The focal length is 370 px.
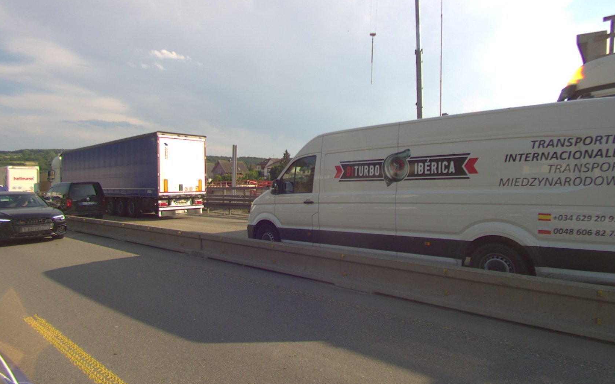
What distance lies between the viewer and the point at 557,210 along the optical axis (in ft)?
14.9

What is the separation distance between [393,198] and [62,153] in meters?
26.2

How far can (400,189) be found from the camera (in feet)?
19.3

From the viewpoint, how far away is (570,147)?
4534mm

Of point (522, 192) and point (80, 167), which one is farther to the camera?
point (80, 167)

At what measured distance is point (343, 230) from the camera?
6.55m

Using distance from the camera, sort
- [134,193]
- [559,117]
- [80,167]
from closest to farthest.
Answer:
1. [559,117]
2. [134,193]
3. [80,167]

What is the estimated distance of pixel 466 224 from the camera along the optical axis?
517cm

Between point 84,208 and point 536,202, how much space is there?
16575mm

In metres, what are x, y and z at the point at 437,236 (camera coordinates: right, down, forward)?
(1.91, 0.64, 5.49)

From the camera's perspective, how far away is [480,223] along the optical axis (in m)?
5.08

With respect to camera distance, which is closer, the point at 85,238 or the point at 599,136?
the point at 599,136

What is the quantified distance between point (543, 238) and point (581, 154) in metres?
1.10

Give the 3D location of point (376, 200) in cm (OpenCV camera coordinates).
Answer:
(114, 13, 610)

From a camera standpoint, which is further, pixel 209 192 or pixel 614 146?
pixel 209 192

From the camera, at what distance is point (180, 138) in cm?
1675

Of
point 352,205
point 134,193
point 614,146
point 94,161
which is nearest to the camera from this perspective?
point 614,146

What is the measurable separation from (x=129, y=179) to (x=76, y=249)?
9.77m

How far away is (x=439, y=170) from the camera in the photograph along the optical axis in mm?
5463

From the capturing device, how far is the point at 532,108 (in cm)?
481

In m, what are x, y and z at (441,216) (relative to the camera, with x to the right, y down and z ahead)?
(1.94, 0.35, 5.40)

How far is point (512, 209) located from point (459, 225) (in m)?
0.70

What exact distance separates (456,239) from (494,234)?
1.64ft
